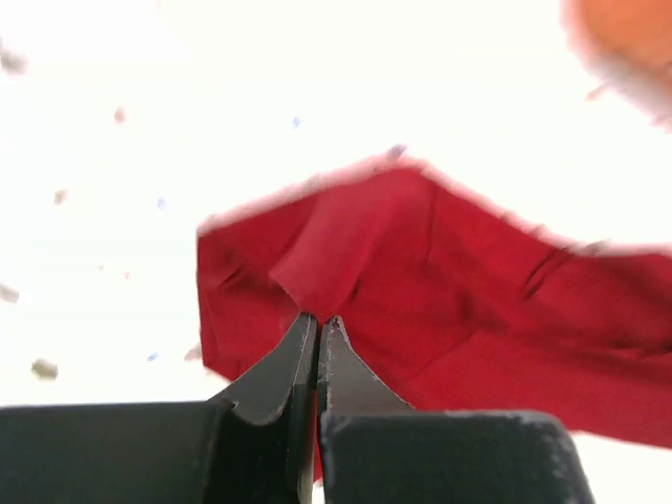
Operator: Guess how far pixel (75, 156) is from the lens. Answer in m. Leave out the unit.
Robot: 0.281
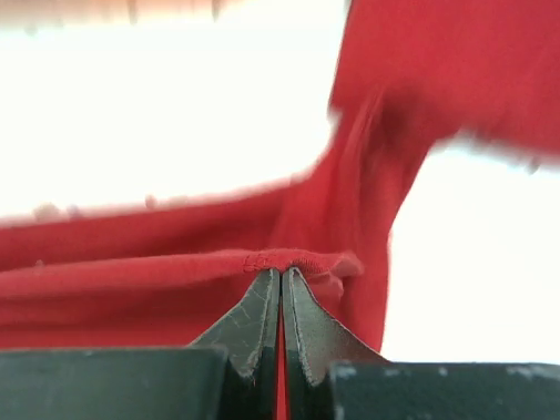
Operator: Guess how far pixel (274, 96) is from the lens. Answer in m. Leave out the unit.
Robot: 0.369
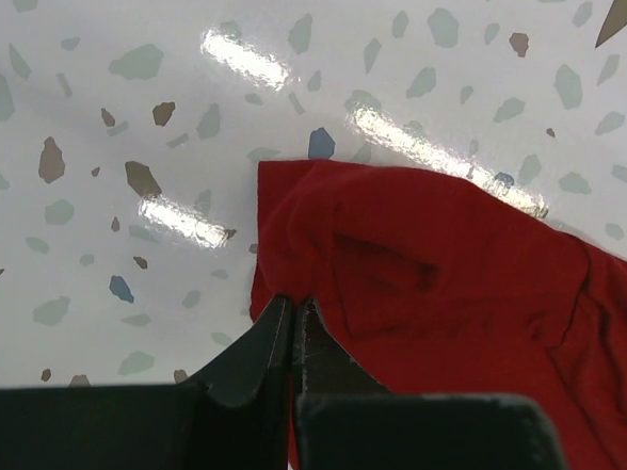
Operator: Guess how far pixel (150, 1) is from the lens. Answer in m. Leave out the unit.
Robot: 0.180
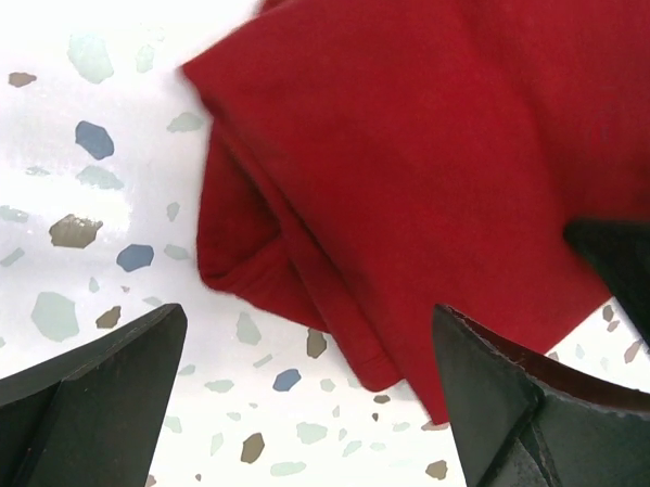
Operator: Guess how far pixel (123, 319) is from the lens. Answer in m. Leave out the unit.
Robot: 0.193
